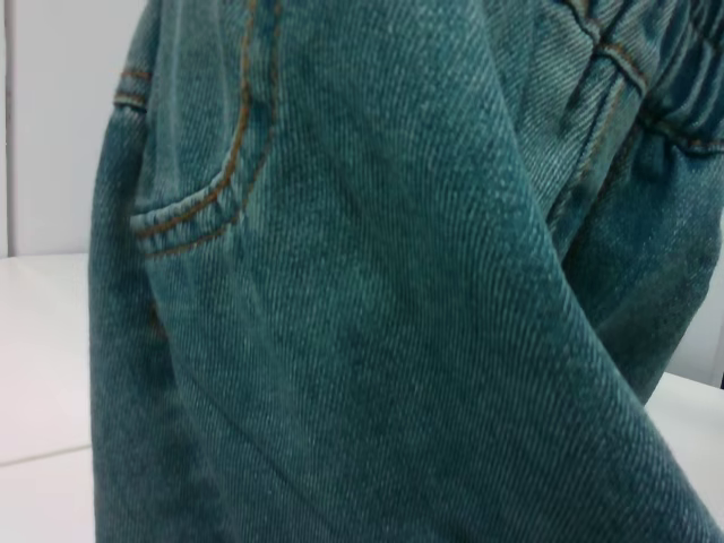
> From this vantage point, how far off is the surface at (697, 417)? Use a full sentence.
The depth of the surface at (697, 417) is 514 millimetres.
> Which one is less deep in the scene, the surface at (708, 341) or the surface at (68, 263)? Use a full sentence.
Of the surface at (708, 341) and the surface at (68, 263), nearest the camera position is the surface at (708, 341).
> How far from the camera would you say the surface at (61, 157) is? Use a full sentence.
The distance from the camera to the surface at (61, 157) comes out to 921 millimetres.
